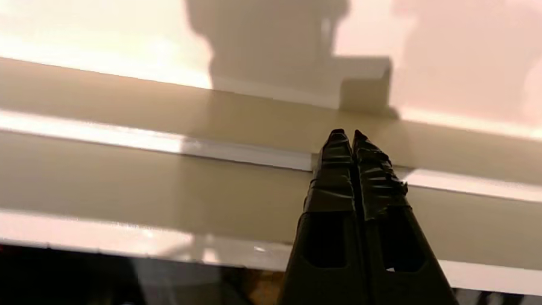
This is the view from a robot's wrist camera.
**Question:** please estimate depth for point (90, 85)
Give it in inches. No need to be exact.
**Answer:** about 10 inches

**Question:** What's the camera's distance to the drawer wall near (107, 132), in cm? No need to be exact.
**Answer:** about 22 centimetres

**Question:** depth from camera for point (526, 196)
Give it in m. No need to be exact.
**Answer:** about 0.22 metres

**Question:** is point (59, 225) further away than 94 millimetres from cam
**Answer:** yes

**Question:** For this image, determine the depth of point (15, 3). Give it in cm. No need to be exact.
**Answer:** about 25 centimetres

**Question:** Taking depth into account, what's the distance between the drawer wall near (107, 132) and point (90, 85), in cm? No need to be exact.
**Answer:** about 5 centimetres

